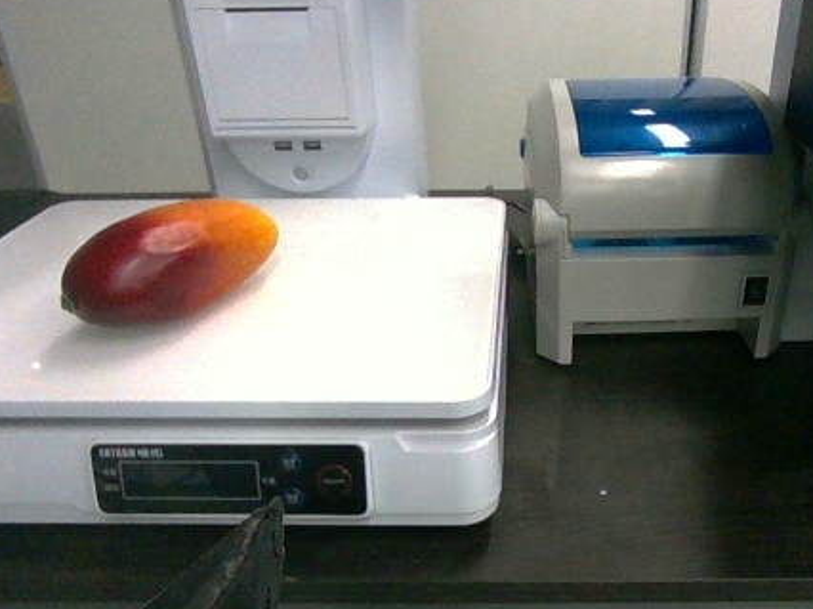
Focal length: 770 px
Operator: width check, the mango at <165, 258> vs 3 centimetres: is it wider
Robot: yes
Operator: What's the physical length of the mango at <165, 258>? No need to be exact. Reply in plain English.
Robot: I'd put the mango at <165, 258> at 11 centimetres.
